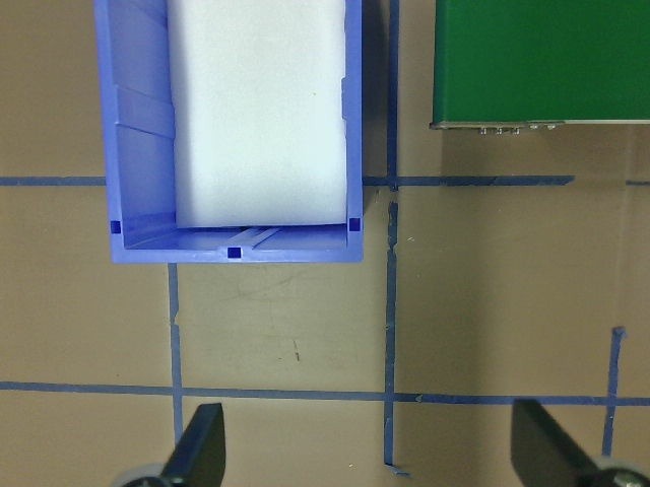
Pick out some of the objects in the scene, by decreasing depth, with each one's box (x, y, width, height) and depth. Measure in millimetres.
1. white foam sheet: [168, 0, 178, 227]; 463 mm
2. green box: [432, 0, 218, 128]; 403 mm
3. blue plastic bin: [94, 0, 269, 263]; 399 mm

